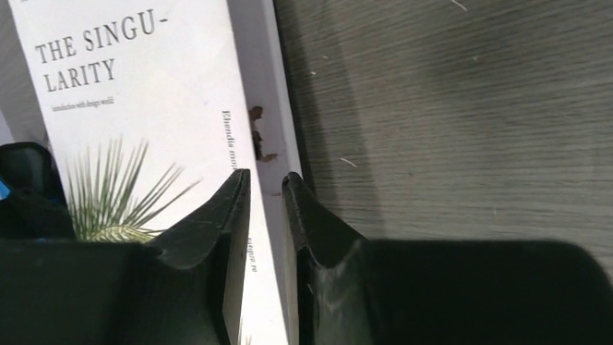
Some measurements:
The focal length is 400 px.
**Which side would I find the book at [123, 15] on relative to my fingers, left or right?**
Left, I think.

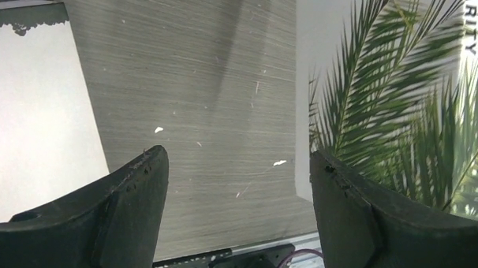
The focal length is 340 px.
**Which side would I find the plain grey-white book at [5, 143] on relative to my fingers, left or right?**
Left, I think.

